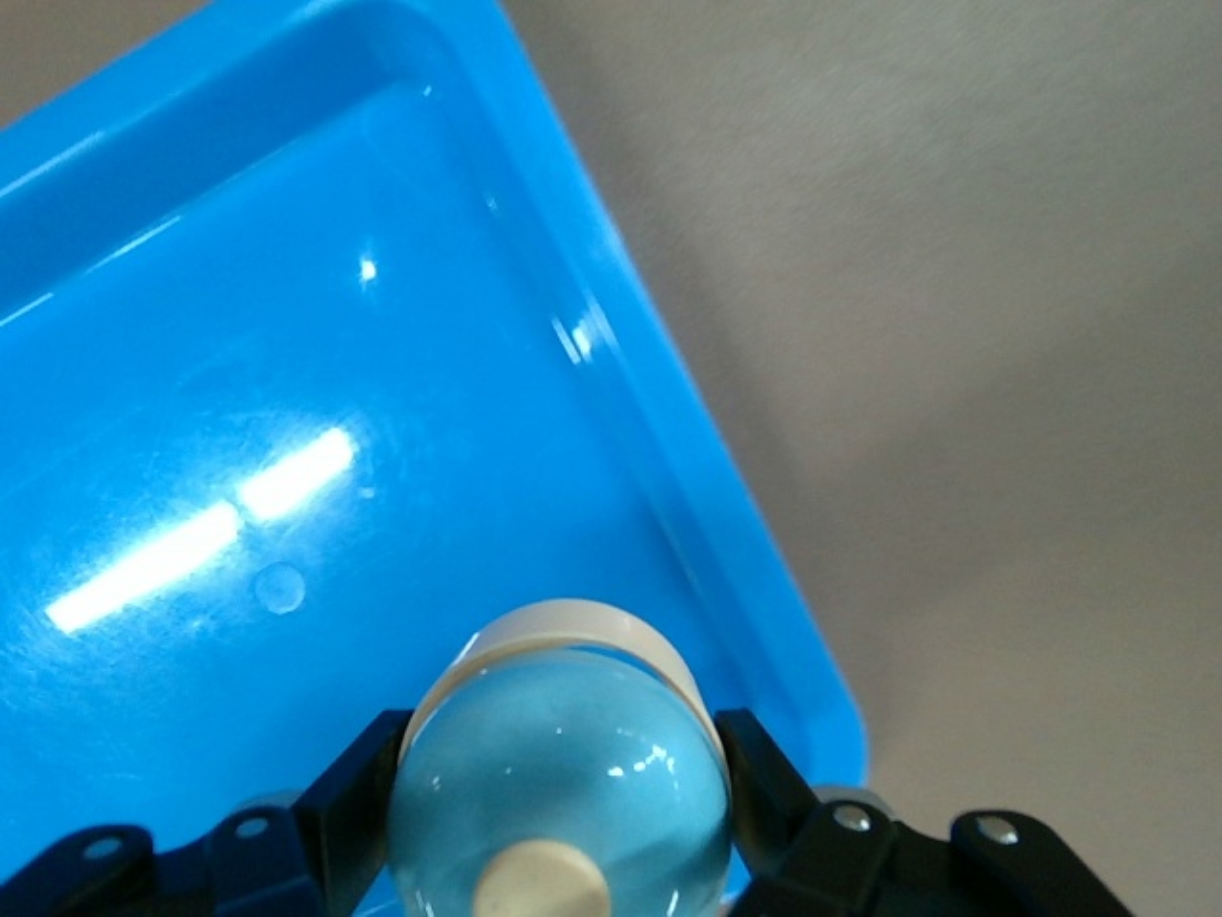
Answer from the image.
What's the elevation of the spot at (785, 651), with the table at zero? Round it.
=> ~3 cm
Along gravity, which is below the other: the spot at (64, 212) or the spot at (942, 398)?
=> the spot at (942, 398)
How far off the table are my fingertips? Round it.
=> ~6 cm
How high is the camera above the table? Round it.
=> ~22 cm
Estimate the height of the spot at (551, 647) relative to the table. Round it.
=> ~9 cm
